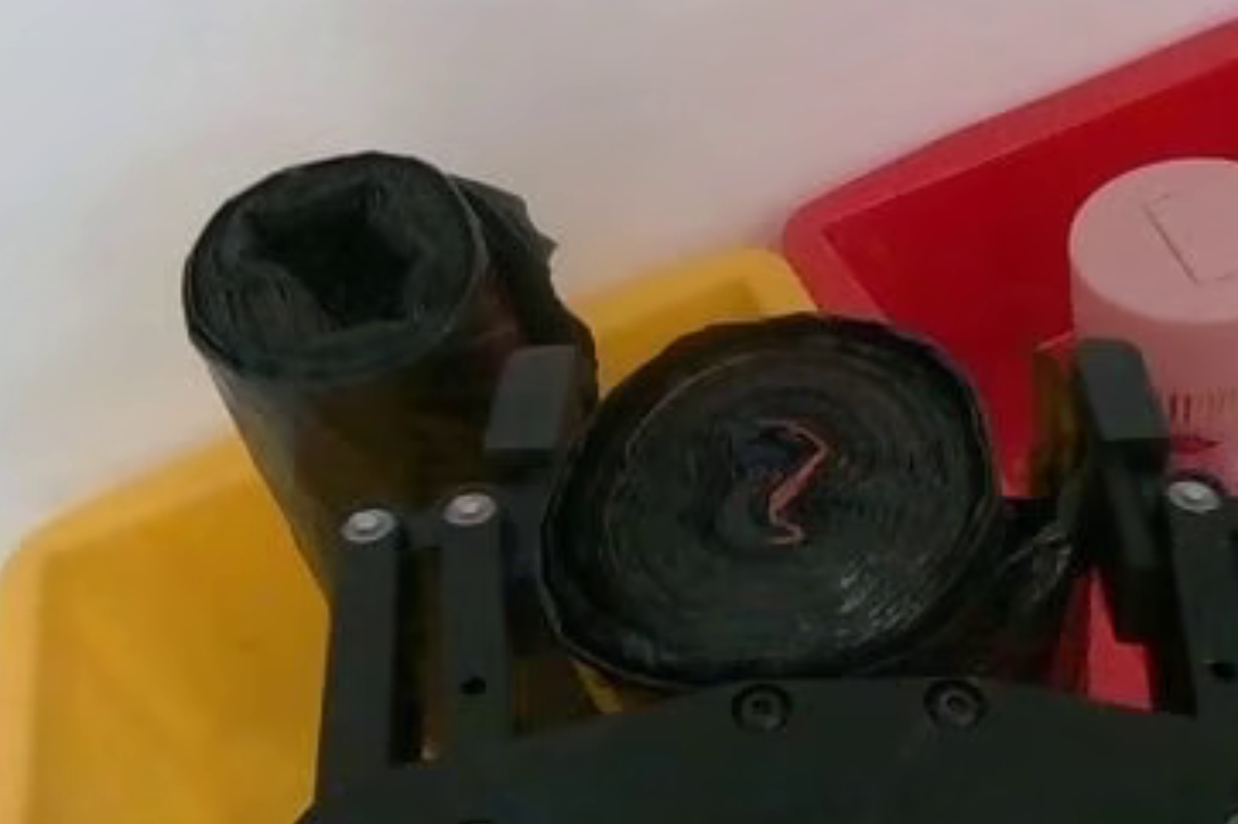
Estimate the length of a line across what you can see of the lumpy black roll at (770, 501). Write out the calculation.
True size ≈ 5.2 cm
Endpoints: (550, 509), (1001, 493)
Size in the image = √((1001 - 550)² + (509 - 493)²) = 451 px
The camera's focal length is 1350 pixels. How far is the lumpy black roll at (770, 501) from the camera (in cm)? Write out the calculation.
Depth = focal length × true size / size in the image = 1350 × 5.2 / 451 = 15.6 cm
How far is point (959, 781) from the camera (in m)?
0.109
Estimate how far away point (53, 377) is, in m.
0.273
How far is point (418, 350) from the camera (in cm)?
16.7
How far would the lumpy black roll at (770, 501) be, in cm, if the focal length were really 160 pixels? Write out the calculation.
Depth = focal length × true size / size in the image = 160 × 5.2 / 451 = 1.8 cm
